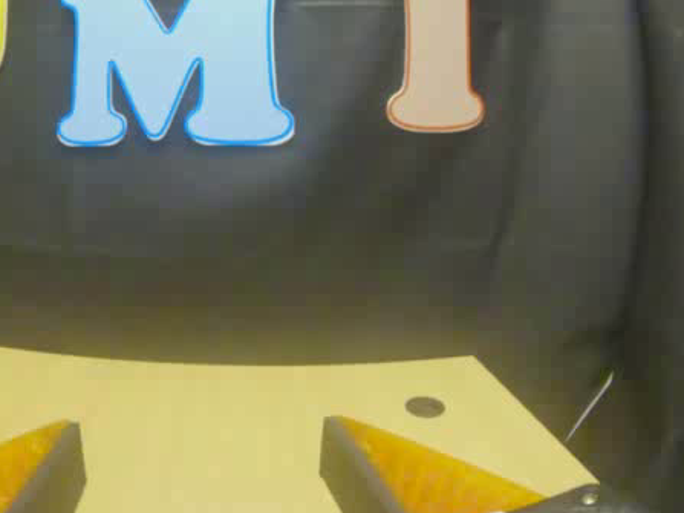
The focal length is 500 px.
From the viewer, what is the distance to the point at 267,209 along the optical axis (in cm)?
67.1

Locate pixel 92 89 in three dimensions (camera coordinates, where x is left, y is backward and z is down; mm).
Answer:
(361, -620, -282)

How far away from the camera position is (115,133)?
63.8 cm

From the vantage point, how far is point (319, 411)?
60.1cm

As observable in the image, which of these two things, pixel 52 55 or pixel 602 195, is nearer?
pixel 52 55

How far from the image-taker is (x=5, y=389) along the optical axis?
52.0cm

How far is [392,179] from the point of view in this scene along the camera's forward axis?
0.676 metres

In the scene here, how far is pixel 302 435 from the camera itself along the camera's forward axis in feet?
1.789

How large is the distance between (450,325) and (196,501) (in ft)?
1.594

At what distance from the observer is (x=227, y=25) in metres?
0.596

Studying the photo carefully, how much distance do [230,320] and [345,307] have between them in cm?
17.3

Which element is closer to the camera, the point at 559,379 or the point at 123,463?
the point at 123,463

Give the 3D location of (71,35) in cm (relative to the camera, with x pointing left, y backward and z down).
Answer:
(39.6, -59.2, -38.3)

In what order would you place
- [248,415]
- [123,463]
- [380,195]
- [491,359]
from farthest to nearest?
[491,359], [380,195], [248,415], [123,463]

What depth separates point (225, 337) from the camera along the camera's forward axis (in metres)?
0.726

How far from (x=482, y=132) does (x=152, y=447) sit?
24.82 inches

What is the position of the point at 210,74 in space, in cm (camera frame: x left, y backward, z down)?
(17.2, -61.6, -28.5)

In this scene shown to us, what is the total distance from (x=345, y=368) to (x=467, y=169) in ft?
1.216

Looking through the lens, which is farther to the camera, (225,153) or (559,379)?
(559,379)

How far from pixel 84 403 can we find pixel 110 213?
31.8 cm

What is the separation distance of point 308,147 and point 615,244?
530 millimetres

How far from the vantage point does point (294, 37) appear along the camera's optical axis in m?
0.611

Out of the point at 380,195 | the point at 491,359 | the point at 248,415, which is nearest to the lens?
the point at 248,415
